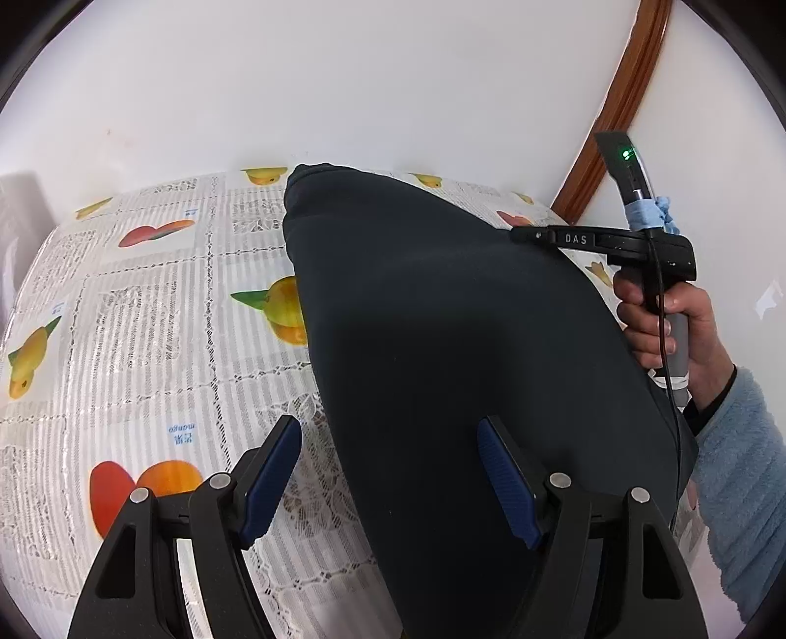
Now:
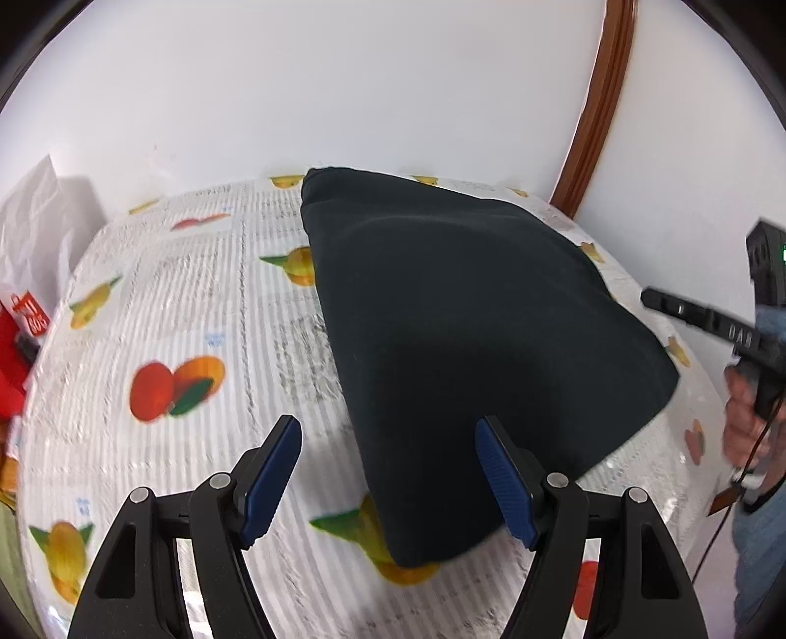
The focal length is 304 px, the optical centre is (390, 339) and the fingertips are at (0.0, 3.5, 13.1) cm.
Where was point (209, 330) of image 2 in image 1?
[172, 416]
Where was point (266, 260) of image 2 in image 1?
[241, 299]
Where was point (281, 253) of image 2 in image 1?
[259, 287]
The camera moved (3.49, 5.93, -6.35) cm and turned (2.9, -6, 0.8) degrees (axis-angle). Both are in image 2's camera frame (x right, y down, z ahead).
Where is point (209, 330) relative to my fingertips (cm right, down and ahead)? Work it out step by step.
In image 1: (172, 416)
Lens distortion: too large to triangulate
Depth by eye ≈ 20.7 cm
Right of the camera ≈ -14.2 cm
Down from the camera ≈ -0.8 cm
Offset = (right, down, depth) - fingertips = (-14.2, -0.8, 20.7) - (0.0, 3.5, 13.1) = (-14.2, -4.3, 7.6) cm
Between the fingers? no
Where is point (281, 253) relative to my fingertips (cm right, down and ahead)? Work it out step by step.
In image 1: (259, 287)
Lens distortion: too large to triangulate
Depth by eye ≈ 27.7 cm
Right of the camera ≈ -10.7 cm
Down from the camera ≈ -8.5 cm
Offset = (right, down, depth) - fingertips = (-10.7, -8.5, 27.7) - (0.0, 3.5, 13.1) = (-10.7, -12.0, 14.6) cm
Between the fingers? no
